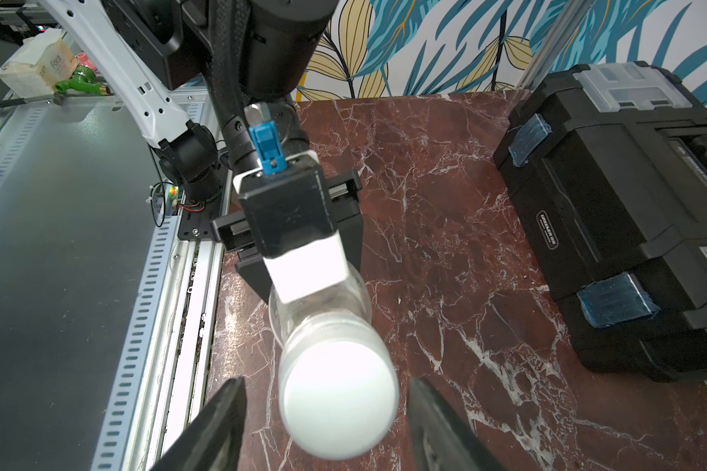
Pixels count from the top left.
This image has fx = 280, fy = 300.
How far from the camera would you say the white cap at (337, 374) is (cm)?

8.2 centimeters

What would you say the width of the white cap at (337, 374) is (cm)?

3.6 centimeters

